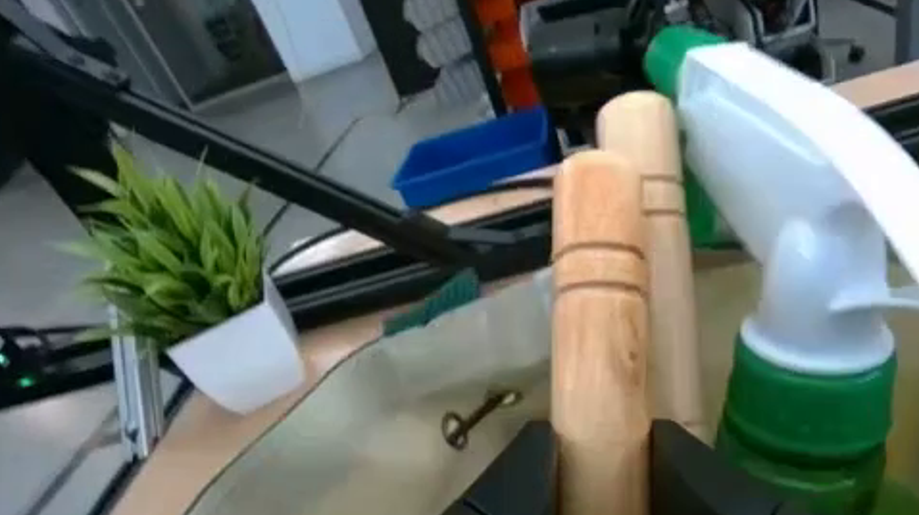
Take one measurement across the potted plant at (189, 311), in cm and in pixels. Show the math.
True size ~ 14.4 cm
Opposite edges: (145, 175), (219, 404)
Size in the image = sqrt((219 - 145)**2 + (404 - 175)**2) = 241 px
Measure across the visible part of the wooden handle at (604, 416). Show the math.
True size ~ 1.6 cm
Opposite edges: (552, 416), (648, 416)
Size in the image = 648 - 552 = 96 px
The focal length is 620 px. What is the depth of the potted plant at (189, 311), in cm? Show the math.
Depth = focal length * true size / size in the image = 620 * 14.4 / 241 = 37.0 cm
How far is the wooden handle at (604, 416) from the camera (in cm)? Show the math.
Depth = focal length * true size / size in the image = 620 * 1.6 / 96 = 10.3 cm
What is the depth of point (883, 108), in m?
0.435
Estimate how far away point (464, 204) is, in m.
0.589
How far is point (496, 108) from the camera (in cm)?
239.0
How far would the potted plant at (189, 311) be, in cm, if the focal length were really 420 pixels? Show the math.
Depth = focal length * true size / size in the image = 420 * 14.4 / 241 = 25.1 cm
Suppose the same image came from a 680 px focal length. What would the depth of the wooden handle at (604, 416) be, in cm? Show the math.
Depth = focal length * true size / size in the image = 680 * 1.6 / 96 = 11.3 cm
